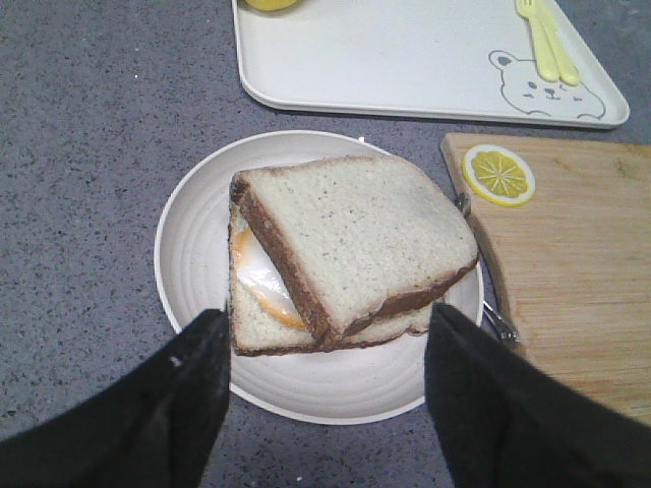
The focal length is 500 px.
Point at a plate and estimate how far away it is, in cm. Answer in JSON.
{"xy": [349, 386], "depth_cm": 27.9}
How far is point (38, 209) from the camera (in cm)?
30.2
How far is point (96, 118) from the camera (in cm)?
35.2
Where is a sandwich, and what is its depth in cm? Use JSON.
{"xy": [347, 244], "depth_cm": 27.2}
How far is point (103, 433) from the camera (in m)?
0.07
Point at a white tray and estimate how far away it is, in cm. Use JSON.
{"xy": [410, 58], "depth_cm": 47.8}
